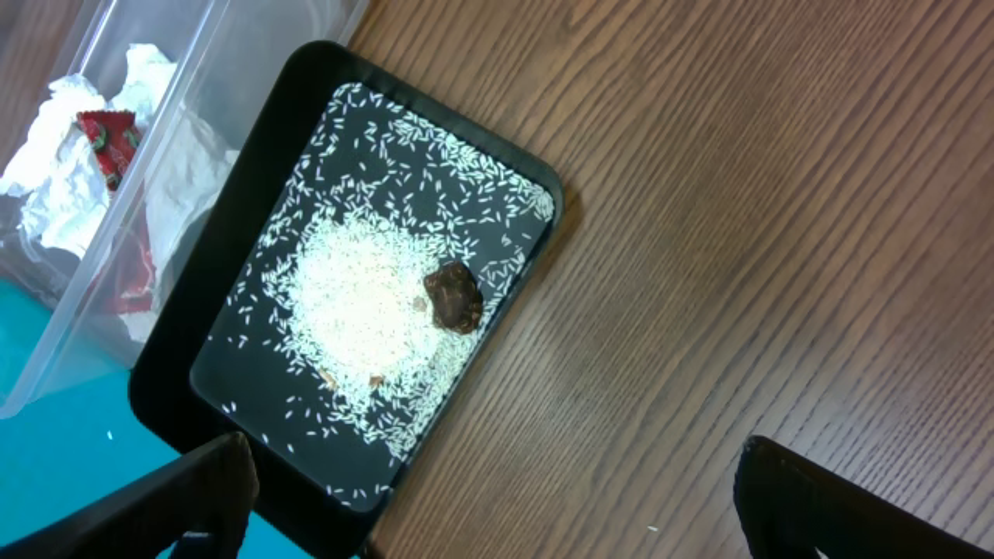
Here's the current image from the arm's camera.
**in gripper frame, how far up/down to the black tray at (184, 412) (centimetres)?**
down by 15.8 centimeters

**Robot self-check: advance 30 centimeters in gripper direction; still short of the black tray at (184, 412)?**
no

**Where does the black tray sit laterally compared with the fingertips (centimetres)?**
left by 21.5 centimeters

